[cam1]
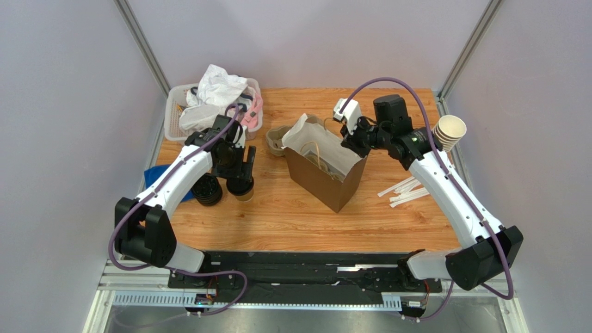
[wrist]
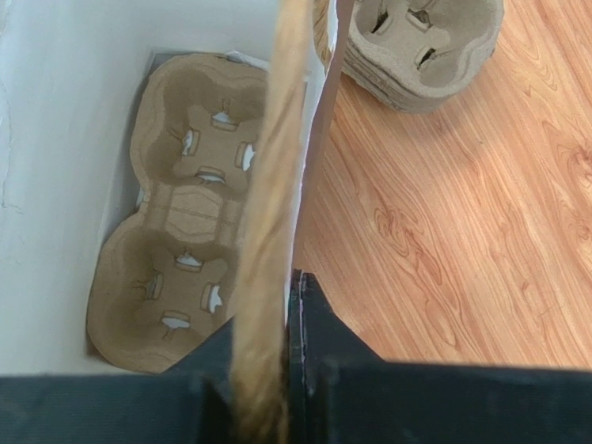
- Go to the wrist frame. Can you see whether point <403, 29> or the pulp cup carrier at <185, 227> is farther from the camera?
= point <403, 29>
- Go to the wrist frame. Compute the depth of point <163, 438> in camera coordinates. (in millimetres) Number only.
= 32
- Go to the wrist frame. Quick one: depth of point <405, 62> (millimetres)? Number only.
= 388
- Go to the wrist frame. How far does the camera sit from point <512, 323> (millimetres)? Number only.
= 435
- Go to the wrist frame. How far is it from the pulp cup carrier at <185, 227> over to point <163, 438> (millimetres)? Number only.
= 313
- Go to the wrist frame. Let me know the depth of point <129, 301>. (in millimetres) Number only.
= 338
